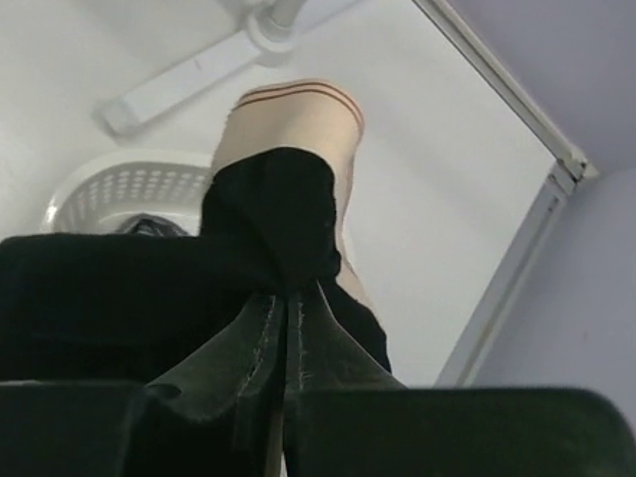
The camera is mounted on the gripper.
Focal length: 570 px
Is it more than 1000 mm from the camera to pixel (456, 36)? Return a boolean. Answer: false
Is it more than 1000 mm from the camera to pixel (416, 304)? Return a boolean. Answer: false
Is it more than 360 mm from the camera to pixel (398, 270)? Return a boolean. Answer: true
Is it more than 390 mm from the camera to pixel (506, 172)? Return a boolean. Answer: true
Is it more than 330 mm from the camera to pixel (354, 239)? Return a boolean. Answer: true
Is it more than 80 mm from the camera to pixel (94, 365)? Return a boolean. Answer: true
